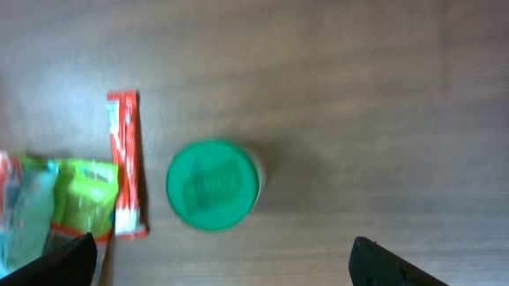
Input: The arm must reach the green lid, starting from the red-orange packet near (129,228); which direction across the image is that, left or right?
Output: Right
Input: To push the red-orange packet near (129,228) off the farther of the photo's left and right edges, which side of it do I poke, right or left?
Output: Left
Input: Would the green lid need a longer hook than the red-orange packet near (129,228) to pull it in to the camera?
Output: No
